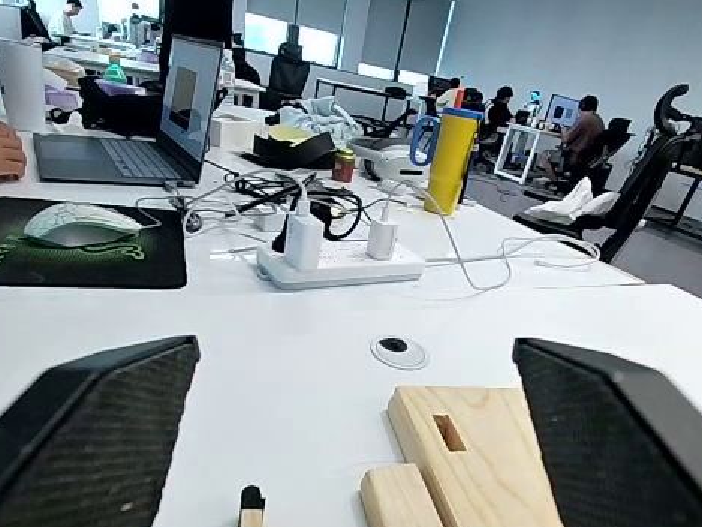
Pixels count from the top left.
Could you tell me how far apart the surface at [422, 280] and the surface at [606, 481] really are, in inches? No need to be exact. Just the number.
23
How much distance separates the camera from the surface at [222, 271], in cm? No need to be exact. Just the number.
56
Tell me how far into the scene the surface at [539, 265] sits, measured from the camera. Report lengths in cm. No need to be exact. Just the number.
79
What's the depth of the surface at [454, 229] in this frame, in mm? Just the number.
916
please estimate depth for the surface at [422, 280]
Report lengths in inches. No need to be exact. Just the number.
25
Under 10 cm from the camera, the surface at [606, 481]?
yep
